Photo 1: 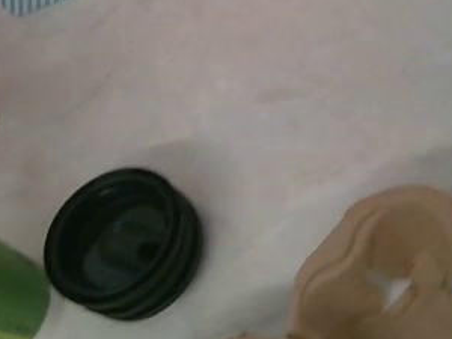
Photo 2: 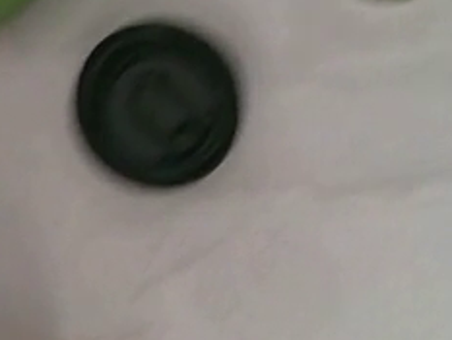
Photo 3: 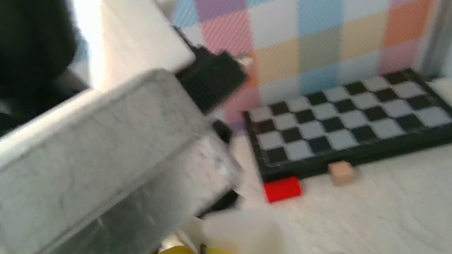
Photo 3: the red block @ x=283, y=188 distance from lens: 22.5in.
